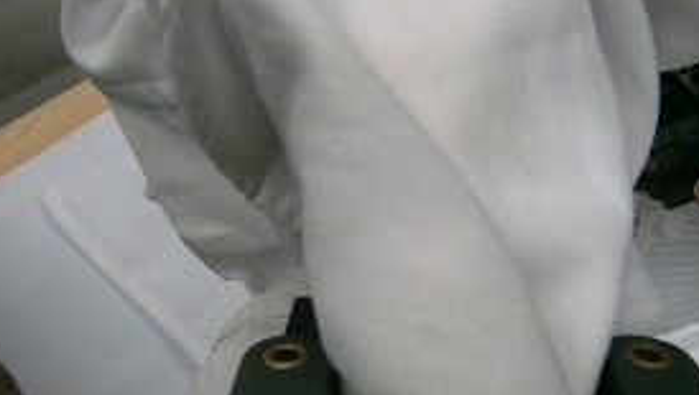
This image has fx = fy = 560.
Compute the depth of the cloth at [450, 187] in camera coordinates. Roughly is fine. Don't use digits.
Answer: seven centimetres
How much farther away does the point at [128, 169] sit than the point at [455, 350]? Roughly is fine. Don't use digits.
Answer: thirty-four centimetres
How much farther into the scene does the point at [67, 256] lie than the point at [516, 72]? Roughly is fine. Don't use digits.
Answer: twenty-seven centimetres
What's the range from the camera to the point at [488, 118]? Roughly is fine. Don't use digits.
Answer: nine centimetres
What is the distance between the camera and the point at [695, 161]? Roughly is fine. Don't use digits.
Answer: twenty-three centimetres
